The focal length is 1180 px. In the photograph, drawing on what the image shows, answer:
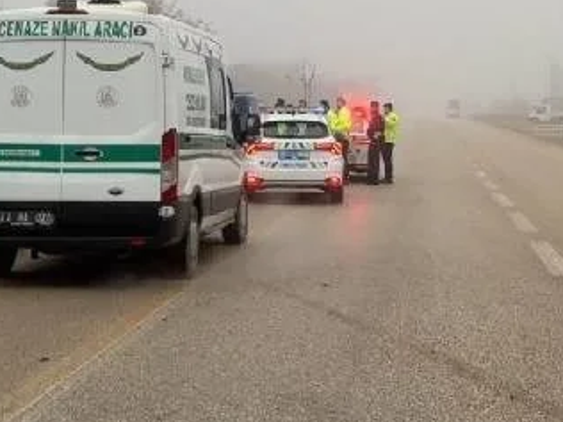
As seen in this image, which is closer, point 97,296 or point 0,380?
point 0,380

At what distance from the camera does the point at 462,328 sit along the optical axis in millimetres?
8624

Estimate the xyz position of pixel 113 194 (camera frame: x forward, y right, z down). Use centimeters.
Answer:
(1077, -154, -15)

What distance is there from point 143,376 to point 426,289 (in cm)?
420

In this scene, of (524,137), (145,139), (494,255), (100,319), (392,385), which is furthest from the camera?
(524,137)

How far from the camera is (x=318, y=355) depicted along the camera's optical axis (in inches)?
302

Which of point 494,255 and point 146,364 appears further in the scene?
point 494,255

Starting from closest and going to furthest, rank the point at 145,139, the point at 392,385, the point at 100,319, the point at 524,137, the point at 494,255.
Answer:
the point at 392,385
the point at 100,319
the point at 145,139
the point at 494,255
the point at 524,137

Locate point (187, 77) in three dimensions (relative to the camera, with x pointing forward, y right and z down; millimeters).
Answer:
(11639, -925, -1321)

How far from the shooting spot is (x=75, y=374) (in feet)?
23.1

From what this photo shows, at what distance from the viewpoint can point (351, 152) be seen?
26.9 metres

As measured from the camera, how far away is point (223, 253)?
13592 millimetres

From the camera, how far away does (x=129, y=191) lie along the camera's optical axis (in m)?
10.8

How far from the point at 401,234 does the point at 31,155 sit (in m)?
6.27

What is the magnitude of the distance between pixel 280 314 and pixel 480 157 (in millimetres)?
32323

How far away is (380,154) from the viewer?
26.4 m

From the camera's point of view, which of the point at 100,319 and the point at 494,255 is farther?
the point at 494,255

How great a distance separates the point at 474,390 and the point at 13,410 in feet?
8.33

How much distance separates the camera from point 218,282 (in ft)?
36.7

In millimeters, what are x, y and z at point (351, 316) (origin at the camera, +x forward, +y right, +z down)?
(9172, 545, 814)

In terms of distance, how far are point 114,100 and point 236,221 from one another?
3.76 m

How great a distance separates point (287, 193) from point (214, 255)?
35.3 ft

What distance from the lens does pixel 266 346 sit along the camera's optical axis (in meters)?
7.97
